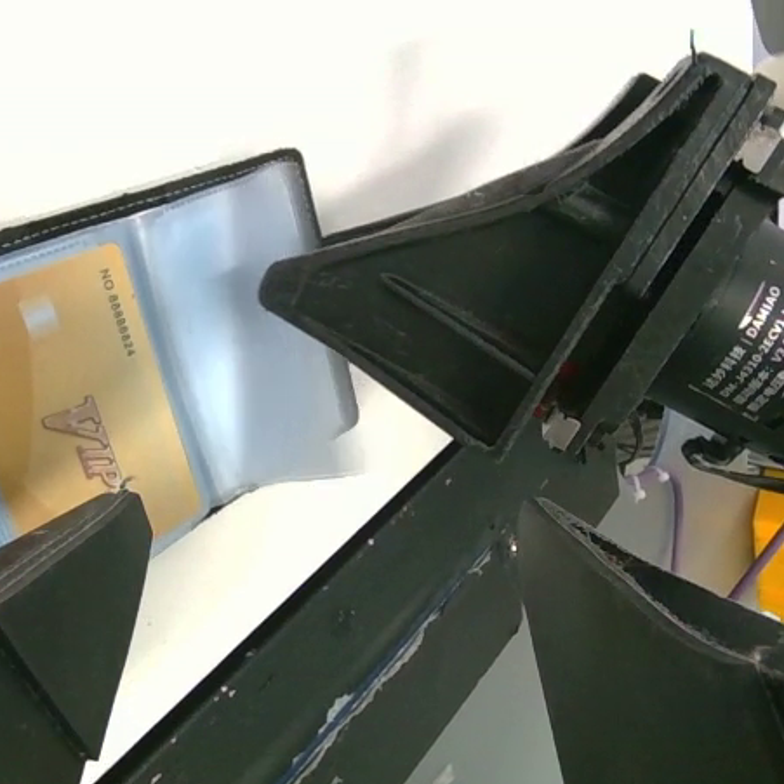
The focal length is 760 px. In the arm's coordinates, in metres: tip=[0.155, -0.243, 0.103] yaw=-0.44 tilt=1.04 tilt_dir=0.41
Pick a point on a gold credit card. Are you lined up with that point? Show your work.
Gold credit card: pixel (42, 346)
Where the gripper would land if lowered vertically: (96, 444)
Offset right in the image ~ -0.013 m
Offset up in the image ~ 0.028 m
Image right, in the arm's axes = (cos(yaw), sin(yaw)) = (cos(-0.44), sin(-0.44)) = (0.905, -0.426)
Image up, in the arm's axes = (-sin(yaw), cos(yaw)) = (0.426, 0.905)
Move = offset right * image right + offset up * image up = -0.013 * (0.905, -0.426) + 0.028 * (0.426, 0.905) = (0.000, 0.031) m
New position = tip + move = (0.155, -0.243) + (0.000, 0.031) = (0.155, -0.212) m
Length of the move = sqrt(0.000**2 + 0.031**2) = 0.031 m
Lined up (within 0.02 m)? 0.031 >= 0.02, so no
